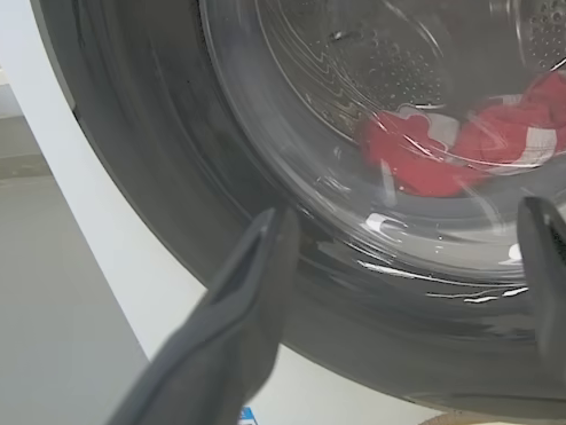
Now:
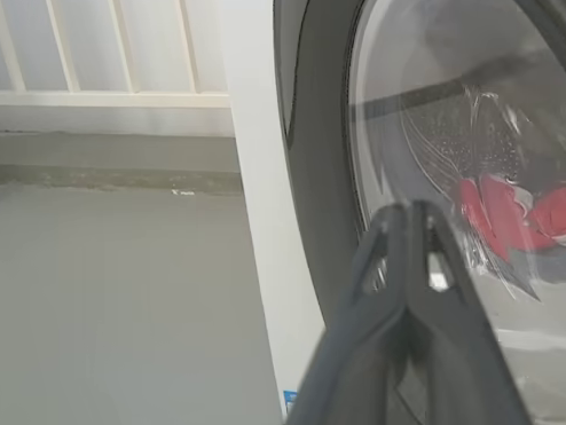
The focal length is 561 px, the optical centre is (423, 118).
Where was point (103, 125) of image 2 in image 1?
out of view
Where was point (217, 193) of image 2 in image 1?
hidden
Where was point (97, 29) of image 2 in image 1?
out of view
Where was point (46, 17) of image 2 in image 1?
out of view
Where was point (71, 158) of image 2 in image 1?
out of view
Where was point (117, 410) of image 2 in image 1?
out of view
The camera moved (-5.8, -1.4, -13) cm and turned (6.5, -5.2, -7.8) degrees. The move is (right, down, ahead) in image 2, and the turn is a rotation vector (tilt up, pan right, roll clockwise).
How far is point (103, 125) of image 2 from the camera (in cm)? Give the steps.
Same point in image 1: out of view, so can't triangulate
Depth by eye ≈ 144.1 cm
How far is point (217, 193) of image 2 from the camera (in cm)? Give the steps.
Same point in image 1: hidden, so can't triangulate
Depth by eye ≈ 132.0 cm
